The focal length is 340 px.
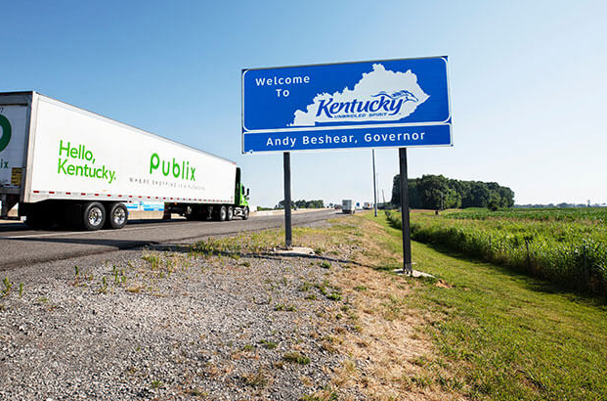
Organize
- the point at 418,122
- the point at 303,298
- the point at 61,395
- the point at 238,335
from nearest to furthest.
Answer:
1. the point at 61,395
2. the point at 238,335
3. the point at 303,298
4. the point at 418,122

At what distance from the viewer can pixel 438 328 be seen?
5.55 metres

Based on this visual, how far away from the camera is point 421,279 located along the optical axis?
9.04 metres

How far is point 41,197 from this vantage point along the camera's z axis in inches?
450

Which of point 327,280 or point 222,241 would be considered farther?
point 222,241

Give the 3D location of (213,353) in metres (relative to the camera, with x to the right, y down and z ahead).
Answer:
(-0.91, 1.53, 3.50)

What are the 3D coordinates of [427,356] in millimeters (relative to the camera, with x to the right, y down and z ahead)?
(1531, 1924, 4415)

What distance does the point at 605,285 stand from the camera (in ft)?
32.3

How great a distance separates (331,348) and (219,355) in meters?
1.28

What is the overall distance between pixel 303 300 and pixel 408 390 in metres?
2.38

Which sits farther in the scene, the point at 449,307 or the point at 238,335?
the point at 449,307

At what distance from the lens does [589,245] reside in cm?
1132

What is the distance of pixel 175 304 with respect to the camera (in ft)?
15.6

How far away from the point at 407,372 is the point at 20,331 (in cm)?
407

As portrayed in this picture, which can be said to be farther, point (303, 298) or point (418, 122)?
point (418, 122)

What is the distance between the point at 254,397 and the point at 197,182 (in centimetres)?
2093

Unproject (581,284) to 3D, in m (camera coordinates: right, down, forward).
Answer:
(8.25, 2.46, 10.65)

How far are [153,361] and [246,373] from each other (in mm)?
870

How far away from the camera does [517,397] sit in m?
3.74

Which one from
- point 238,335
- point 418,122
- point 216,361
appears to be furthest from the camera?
point 418,122

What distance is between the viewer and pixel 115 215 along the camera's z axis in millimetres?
15033

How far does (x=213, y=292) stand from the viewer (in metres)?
5.51

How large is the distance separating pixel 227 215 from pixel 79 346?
83.8ft
